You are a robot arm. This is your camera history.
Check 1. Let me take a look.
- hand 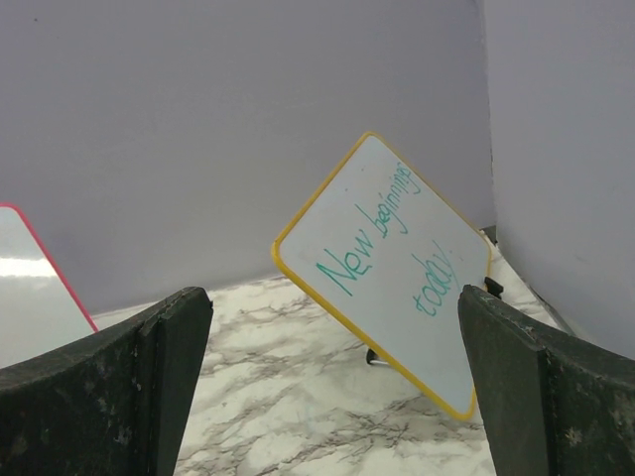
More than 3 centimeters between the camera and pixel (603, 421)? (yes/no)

Yes

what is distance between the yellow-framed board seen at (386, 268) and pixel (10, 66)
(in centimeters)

About 63.7 centimeters

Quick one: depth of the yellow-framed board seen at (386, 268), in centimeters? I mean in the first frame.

About 49.8 centimeters

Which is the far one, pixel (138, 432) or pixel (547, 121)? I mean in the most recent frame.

Pixel (547, 121)

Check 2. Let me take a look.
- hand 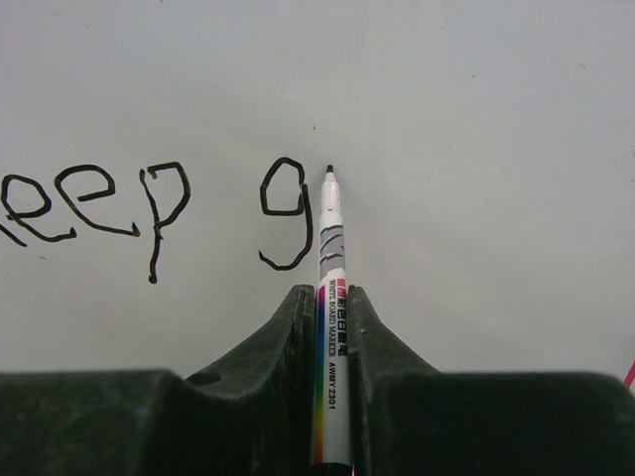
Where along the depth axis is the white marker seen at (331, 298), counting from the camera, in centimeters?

About 13.5 centimeters

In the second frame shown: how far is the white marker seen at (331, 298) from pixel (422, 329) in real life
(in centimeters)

About 13.1 centimeters

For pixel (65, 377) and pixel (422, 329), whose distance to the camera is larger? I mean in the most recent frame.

Pixel (422, 329)

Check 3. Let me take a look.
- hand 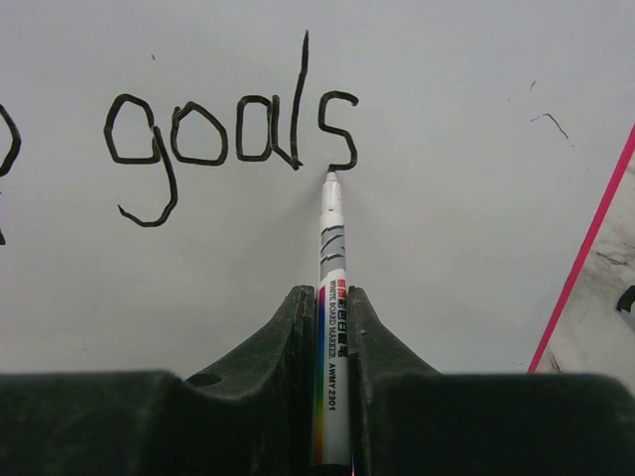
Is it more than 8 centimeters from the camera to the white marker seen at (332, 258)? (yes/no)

Yes

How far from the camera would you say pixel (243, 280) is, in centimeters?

About 22.9 centimeters

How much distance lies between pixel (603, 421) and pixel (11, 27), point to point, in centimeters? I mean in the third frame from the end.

About 83.0 centimeters

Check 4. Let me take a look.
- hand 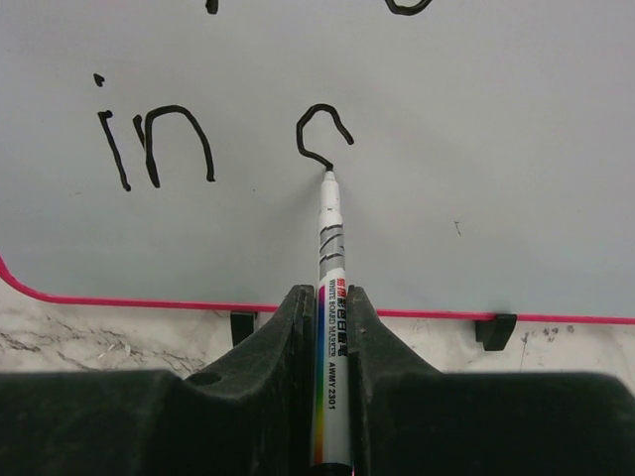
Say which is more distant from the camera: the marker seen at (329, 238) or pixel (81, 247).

Pixel (81, 247)

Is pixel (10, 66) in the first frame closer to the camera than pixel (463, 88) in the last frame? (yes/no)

No

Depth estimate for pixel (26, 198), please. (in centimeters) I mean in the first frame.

About 76.8 centimeters

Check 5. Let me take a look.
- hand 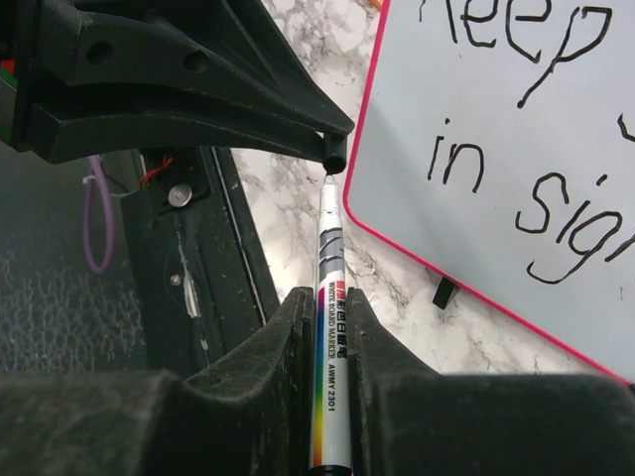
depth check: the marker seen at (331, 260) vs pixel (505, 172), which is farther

Pixel (505, 172)

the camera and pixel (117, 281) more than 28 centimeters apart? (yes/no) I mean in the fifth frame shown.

Yes

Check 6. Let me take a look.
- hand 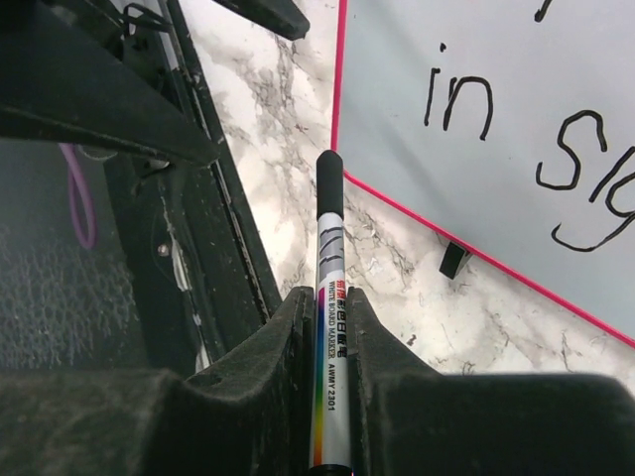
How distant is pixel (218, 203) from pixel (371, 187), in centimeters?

About 16.6 centimeters

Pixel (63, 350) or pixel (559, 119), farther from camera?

Pixel (63, 350)

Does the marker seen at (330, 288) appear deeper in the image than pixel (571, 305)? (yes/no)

No

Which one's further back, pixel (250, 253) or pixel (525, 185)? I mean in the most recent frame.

Pixel (250, 253)

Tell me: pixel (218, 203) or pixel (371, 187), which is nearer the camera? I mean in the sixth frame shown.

Pixel (371, 187)

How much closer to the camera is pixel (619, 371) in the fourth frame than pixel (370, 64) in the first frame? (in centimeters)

39.5 centimeters

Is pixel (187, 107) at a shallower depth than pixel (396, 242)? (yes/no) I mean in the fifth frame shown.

Yes

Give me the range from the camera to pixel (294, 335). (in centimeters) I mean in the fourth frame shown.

About 9.8 centimeters

